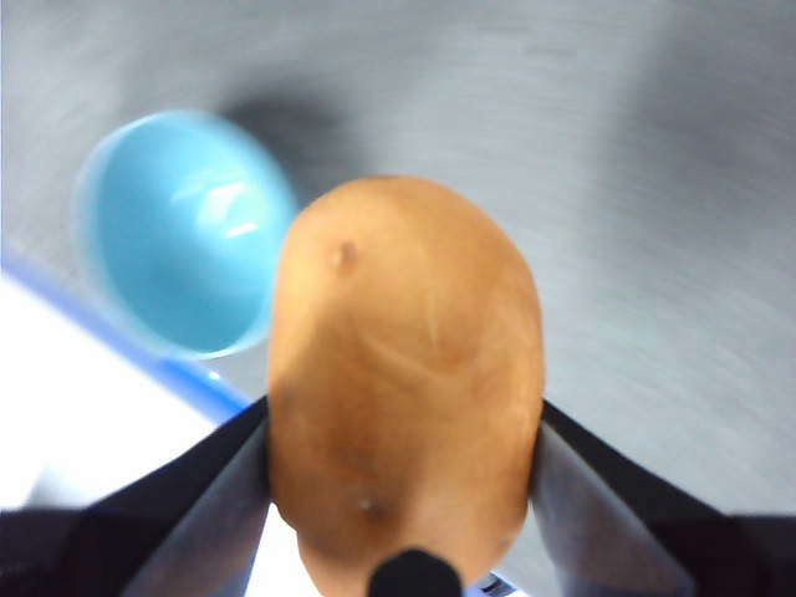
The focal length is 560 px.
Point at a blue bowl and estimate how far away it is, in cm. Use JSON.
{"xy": [180, 229], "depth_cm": 32.1}
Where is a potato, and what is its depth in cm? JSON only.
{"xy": [404, 374], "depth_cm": 9.4}
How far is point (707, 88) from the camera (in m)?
0.24
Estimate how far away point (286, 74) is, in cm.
29.7
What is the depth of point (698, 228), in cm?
25.4
